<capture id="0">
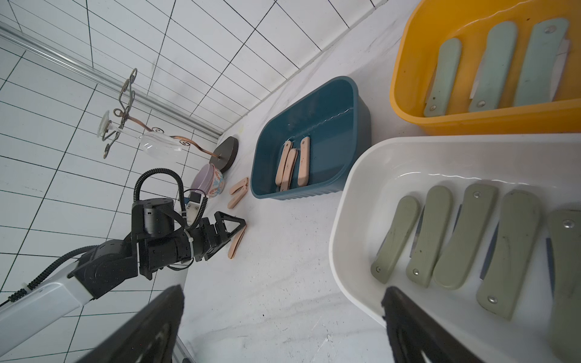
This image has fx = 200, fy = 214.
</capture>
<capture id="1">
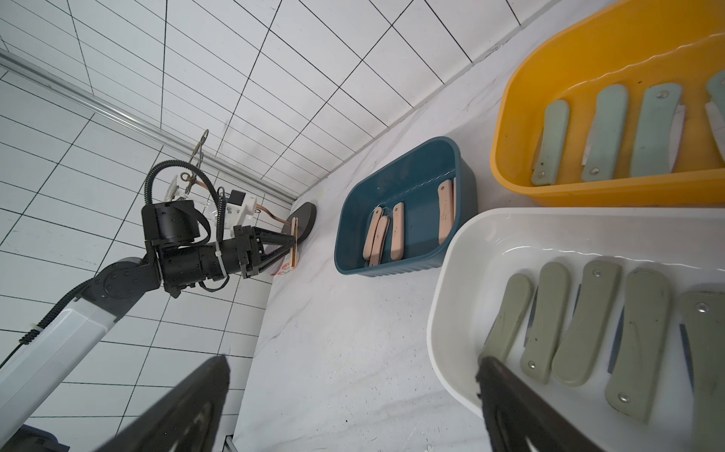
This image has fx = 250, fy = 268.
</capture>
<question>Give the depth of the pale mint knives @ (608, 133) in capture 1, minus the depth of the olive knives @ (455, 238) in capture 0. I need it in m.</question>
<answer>0.040</answer>
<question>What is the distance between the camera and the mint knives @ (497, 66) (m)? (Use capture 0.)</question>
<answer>0.207</answer>
